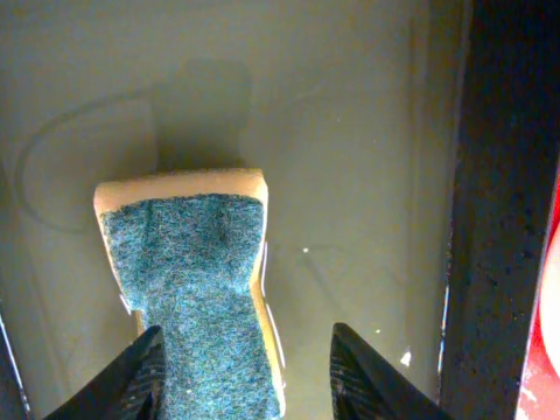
The straight-line distance between the gripper tips and the sponge is 1.5 inches.
